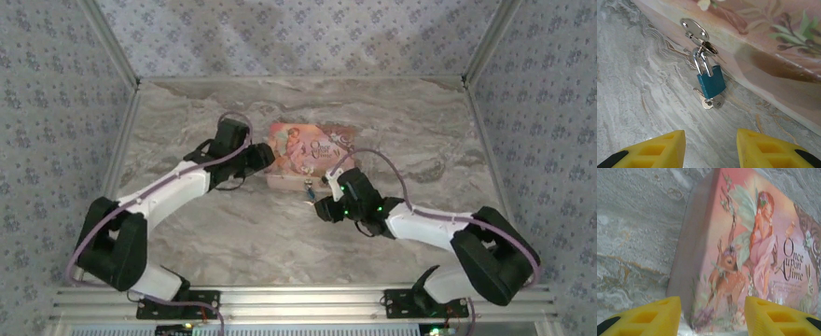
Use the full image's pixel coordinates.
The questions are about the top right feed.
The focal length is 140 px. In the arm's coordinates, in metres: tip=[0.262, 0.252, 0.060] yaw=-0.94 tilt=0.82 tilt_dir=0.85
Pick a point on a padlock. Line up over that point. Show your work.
Padlock: pixel (711, 84)
Spot straight below the gripper: (721, 135)
Gap right in the picture ≈ -0.003 m
Gap up in the picture ≈ 0.043 m
Picture right, in the arm's axes = (cos(yaw), sin(yaw)) = (cos(-0.94), sin(-0.94)) = (0.590, -0.808)
Picture up, in the arm's axes = (-sin(yaw), cos(yaw)) = (0.808, 0.590)
Move = gap right × picture right + gap up × picture up = -0.003 × (0.590, -0.808) + 0.043 × (0.808, 0.590) = (0.033, 0.028) m
Goal = tip + move = (0.262, 0.252) + (0.033, 0.028) = (0.295, 0.280) m
Length of the move = √(0.033² + 0.028²) = 0.043 m
Lined up already (within 0.02 m)? 0.043 ≥ 0.02, so no
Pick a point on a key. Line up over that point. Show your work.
Key: pixel (711, 104)
Spot straight below the gripper: (721, 135)
Gap right in the picture ≈ -0.009 m
Gap up in the picture ≈ 0.030 m
Picture right, in the arm's axes = (cos(yaw), sin(yaw)) = (cos(-0.94), sin(-0.94)) = (0.590, -0.808)
Picture up, in the arm's axes = (-sin(yaw), cos(yaw)) = (0.808, 0.590)
Move = gap right × picture right + gap up × picture up = -0.009 × (0.590, -0.808) + 0.030 × (0.808, 0.590) = (0.019, 0.025) m
Goal = tip + move = (0.262, 0.252) + (0.019, 0.025) = (0.281, 0.277) m
Length of the move = √(0.019² + 0.025²) = 0.031 m
Lined up already (within 0.02 m)? 0.031 ≥ 0.02, so no
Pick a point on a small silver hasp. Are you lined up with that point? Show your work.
Small silver hasp: pixel (695, 29)
Spot straight below the gripper: (721, 135)
Gap right in the picture ≈ 0.001 m
Gap up in the picture ≈ 0.060 m
Picture right, in the arm's axes = (cos(yaw), sin(yaw)) = (cos(-0.94), sin(-0.94)) = (0.590, -0.808)
Picture up, in the arm's axes = (-sin(yaw), cos(yaw)) = (0.808, 0.590)
Move = gap right × picture right + gap up × picture up = 0.001 × (0.590, -0.808) + 0.060 × (0.808, 0.590) = (0.049, 0.035) m
Goal = tip + move = (0.262, 0.252) + (0.049, 0.035) = (0.311, 0.287) m
Length of the move = √(0.049² + 0.035²) = 0.060 m
Lined up (within 0.02 m)? 0.060 ≥ 0.02, so no
